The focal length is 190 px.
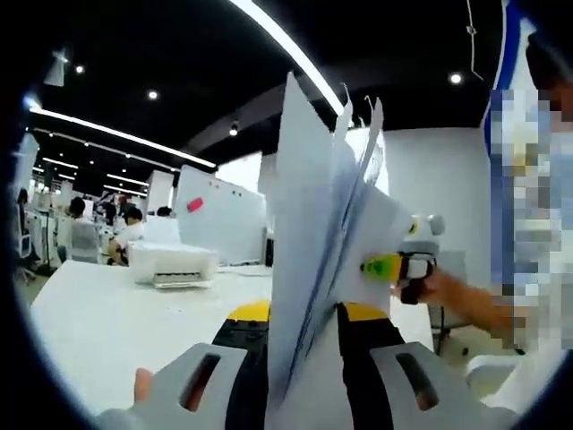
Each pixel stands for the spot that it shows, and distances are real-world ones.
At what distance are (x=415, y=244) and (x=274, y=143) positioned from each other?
12.408 ft

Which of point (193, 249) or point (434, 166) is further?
point (434, 166)

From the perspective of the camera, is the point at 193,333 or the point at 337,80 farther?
the point at 337,80

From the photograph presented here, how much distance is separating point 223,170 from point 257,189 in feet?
5.350

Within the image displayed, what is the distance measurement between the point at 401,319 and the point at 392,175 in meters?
2.261

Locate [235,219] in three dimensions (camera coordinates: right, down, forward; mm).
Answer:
(-512, 31, 1383)

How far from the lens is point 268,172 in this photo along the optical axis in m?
3.544

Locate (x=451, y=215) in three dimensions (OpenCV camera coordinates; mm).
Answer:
(1849, -6, 1814)

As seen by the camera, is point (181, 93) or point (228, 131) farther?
point (228, 131)

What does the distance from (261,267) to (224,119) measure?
2.705 m

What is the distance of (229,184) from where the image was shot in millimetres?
1336

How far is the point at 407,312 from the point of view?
0.505 meters

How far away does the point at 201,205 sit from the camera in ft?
3.626

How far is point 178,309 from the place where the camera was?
1.332ft

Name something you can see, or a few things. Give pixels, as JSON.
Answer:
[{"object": "white table", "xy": [98, 322]}]

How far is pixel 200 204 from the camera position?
3.584ft

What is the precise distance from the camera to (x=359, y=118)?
2.567 metres

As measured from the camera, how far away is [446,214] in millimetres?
1859
